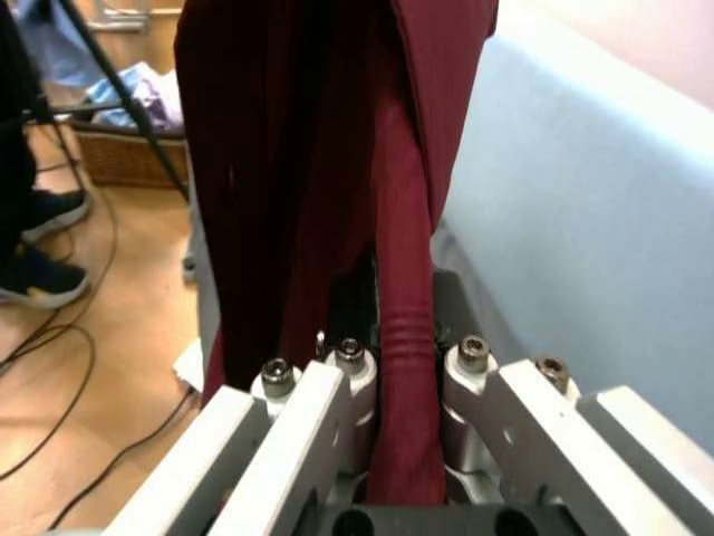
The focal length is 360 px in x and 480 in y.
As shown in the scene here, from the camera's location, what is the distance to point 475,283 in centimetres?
82.2

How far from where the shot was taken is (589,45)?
60.8 centimetres

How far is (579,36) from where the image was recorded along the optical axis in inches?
24.59
